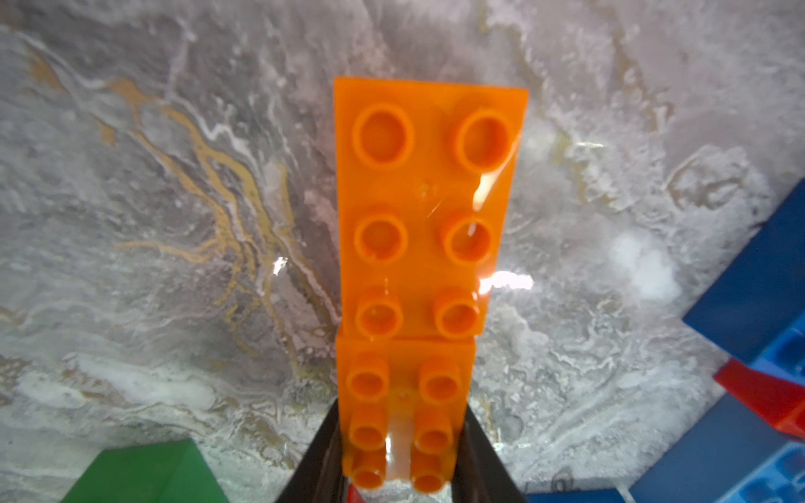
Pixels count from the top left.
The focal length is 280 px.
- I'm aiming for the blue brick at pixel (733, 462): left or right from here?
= right
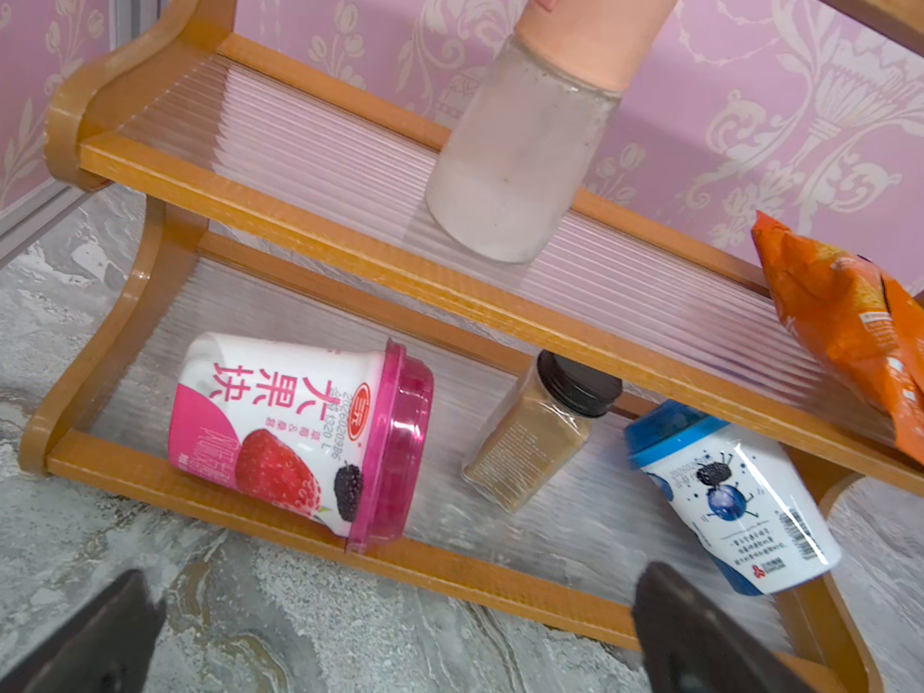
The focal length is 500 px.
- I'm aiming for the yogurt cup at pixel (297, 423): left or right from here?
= left
